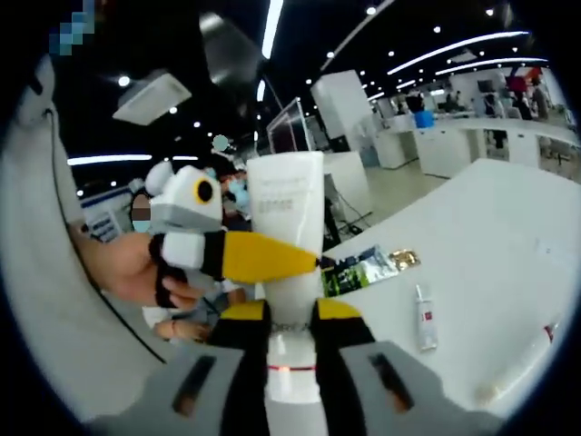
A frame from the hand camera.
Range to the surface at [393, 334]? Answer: I'd estimate 0.22 m.
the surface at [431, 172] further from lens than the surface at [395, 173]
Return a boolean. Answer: False
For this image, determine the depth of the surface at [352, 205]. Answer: Roughly 2.07 m from the viewpoint.
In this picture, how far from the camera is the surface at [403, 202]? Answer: Roughly 2.04 m from the viewpoint.
